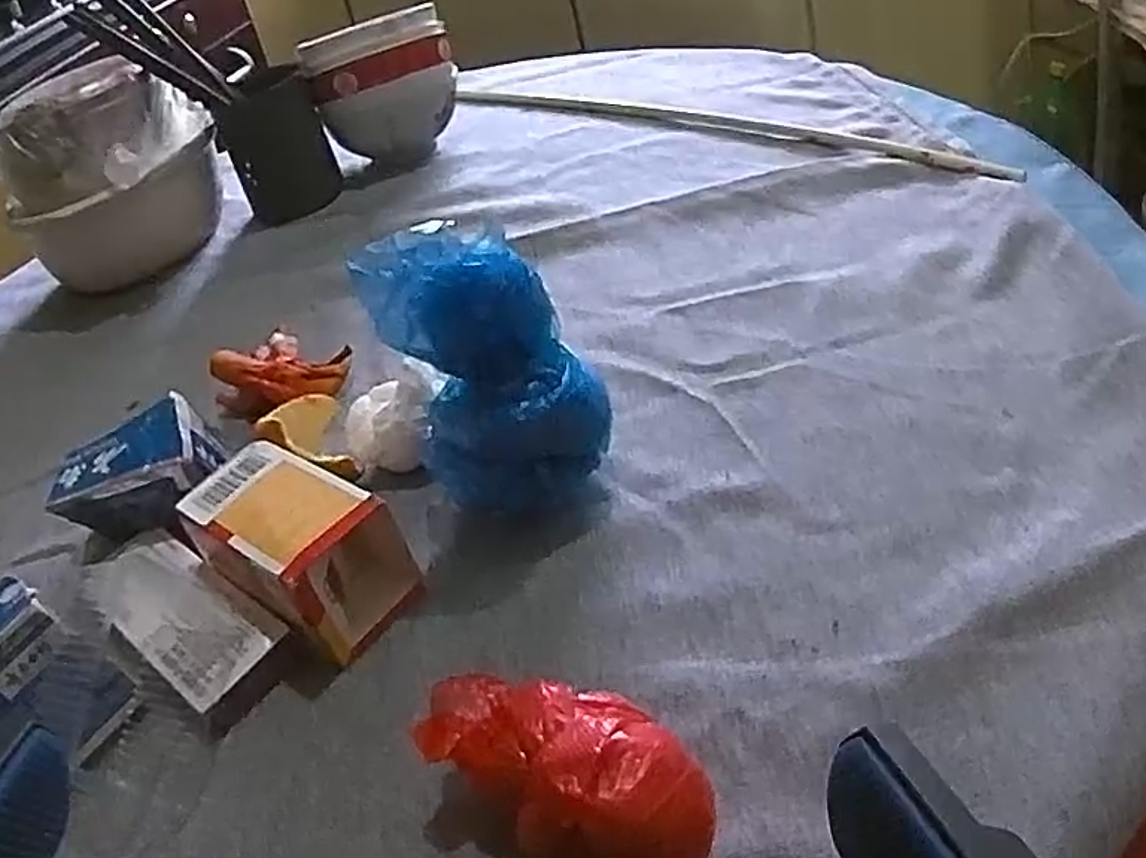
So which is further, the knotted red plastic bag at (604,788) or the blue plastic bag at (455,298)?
the blue plastic bag
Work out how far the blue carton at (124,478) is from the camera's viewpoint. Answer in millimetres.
about 372 mm
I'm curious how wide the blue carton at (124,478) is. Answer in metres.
about 0.049 m
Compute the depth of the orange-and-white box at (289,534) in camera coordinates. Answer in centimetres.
about 31.7 cm
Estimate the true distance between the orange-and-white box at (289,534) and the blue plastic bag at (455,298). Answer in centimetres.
about 9.9 cm
